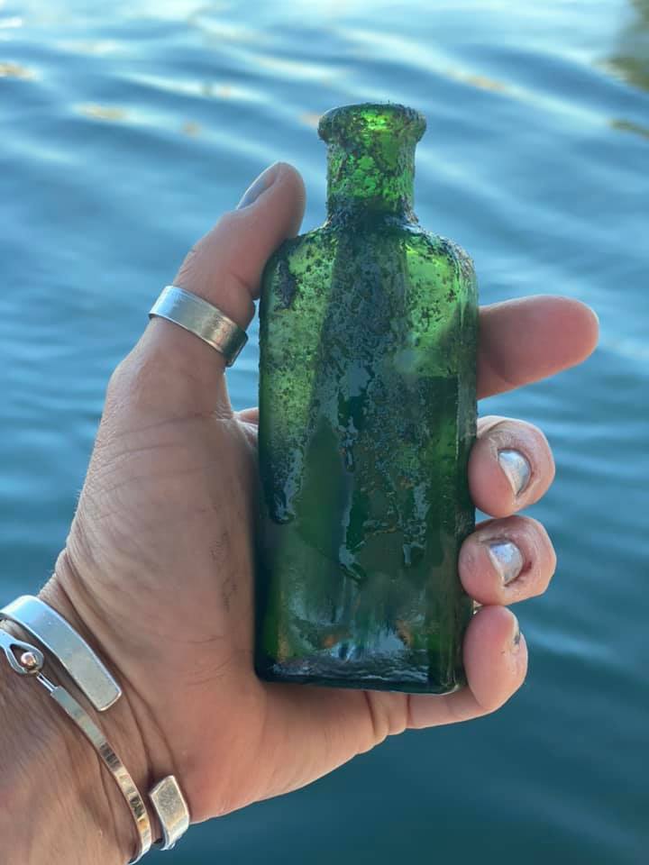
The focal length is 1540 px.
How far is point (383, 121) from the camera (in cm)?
32.3
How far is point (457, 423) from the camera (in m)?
0.324
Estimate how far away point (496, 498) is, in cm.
32.9
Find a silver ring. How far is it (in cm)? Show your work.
Location: (201, 321)
Edges: (160, 295), (242, 347)
Span in pixels = √((242 − 160)² + (347 − 295)²) = 97 px
Real span ≈ 2.2 cm
Distance from the camera = focal length × real span / span in pixels = 1540 × 2.2 / 97 = 34.9 cm
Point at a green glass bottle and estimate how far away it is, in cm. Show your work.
Location: (363, 428)
Edges: (359, 685), (372, 108)
Span in pixels = √((372 − 359)² + (685 − 108)²) = 577 px
Real span ≈ 12.1 cm
Distance from the camera = focal length × real span / span in pixels = 1540 × 12.1 / 577 = 32.3 cm
